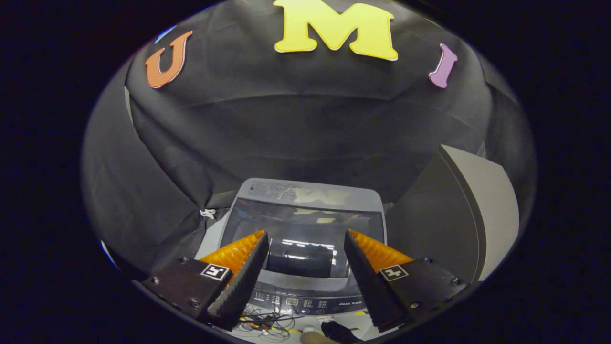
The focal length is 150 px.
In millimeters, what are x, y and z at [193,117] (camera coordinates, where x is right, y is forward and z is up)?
(-457, 432, 251)

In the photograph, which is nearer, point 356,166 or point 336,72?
point 336,72

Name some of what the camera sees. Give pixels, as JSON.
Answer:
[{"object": "grey panel", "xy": [477, 210]}, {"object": "washing machine", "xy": [305, 239]}, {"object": "clothes", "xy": [339, 331]}]

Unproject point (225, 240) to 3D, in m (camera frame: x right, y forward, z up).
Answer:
(-0.173, 0.250, -0.157)

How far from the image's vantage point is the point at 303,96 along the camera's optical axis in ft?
1.38

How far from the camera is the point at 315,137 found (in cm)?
56.1

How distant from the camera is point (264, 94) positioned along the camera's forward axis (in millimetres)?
407

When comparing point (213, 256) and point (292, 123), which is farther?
point (292, 123)

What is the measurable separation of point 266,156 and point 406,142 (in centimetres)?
62.2

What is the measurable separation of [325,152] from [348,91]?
0.975ft

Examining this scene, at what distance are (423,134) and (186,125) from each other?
1014 mm

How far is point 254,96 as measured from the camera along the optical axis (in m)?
0.41

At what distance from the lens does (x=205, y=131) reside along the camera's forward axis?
0.50 metres

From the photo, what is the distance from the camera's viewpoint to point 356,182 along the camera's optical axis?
78.8 centimetres

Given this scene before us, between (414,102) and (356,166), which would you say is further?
(356,166)

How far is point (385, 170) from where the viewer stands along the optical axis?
70.8cm

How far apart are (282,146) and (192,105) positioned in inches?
16.77

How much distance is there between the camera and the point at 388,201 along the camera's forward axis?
3.060 feet
